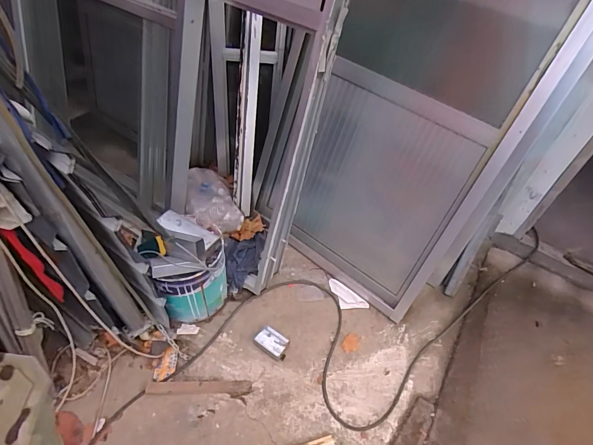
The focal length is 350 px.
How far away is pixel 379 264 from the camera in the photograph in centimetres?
250.3

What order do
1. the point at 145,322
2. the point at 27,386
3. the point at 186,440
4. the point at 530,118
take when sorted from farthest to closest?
the point at 145,322
the point at 186,440
the point at 530,118
the point at 27,386

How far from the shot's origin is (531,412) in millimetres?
1262

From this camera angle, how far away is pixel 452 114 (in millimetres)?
1154

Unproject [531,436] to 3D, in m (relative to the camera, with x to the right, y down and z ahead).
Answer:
(0.880, 0.800, 1.216)

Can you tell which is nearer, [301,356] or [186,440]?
[186,440]

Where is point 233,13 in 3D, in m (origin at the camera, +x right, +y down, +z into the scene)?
(-0.279, -0.950, 1.637)

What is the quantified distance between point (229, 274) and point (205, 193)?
1.500ft

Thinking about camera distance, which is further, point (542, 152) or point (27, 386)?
point (542, 152)

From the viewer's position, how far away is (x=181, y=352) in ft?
4.507

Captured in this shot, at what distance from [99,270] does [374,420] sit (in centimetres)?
104.9

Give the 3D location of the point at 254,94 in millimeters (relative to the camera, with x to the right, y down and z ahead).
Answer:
(-218, -696, 1947)

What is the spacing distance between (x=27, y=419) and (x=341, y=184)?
5.487ft

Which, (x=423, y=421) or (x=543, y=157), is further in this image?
(x=543, y=157)

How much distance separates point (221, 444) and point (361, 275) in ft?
2.845

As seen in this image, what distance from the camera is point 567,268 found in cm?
164.3

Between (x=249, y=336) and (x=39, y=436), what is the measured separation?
1.240 m

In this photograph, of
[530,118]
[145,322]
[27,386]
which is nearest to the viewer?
[27,386]

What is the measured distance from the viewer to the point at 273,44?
1.596 meters

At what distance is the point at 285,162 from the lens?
170.7 cm

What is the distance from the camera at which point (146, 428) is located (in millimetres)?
1218

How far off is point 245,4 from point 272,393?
1338 millimetres

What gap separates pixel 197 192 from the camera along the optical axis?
179.1 cm
